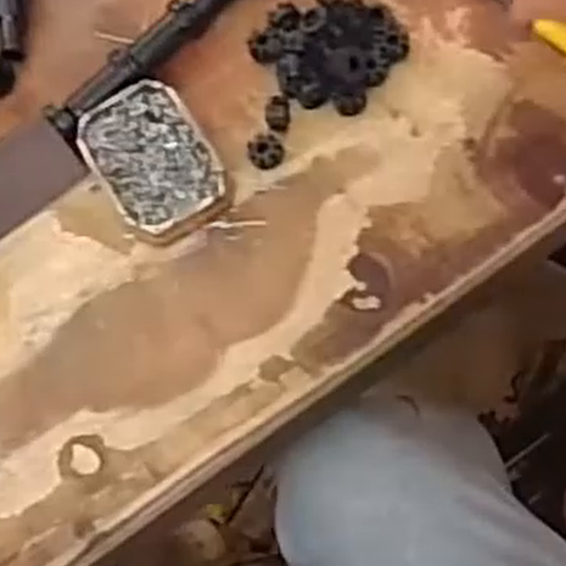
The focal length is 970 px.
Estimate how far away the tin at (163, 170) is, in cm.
53.8
